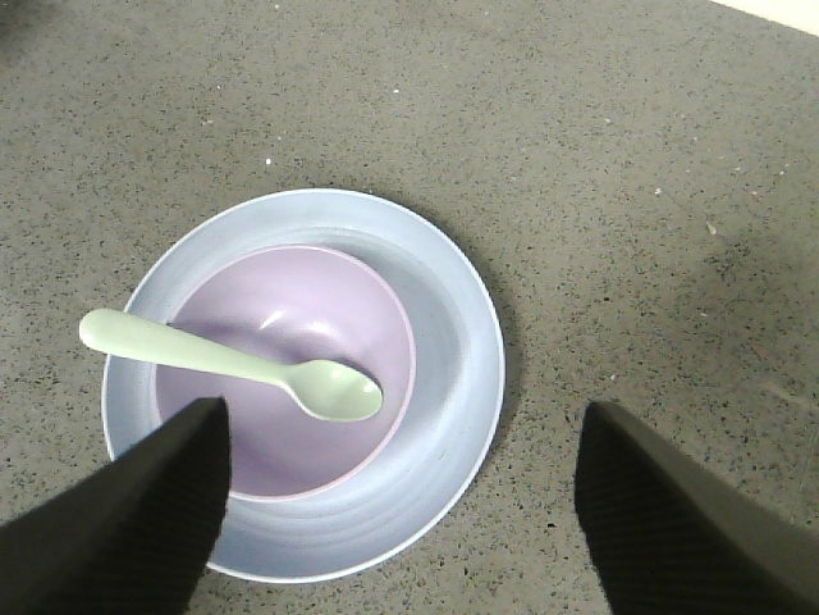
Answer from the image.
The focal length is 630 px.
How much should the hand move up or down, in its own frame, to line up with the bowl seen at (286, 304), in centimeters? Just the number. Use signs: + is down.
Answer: 7.2
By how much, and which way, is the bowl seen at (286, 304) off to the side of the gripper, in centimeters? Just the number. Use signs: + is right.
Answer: -7.1
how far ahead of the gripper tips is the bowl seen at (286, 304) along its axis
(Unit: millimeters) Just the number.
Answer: 245
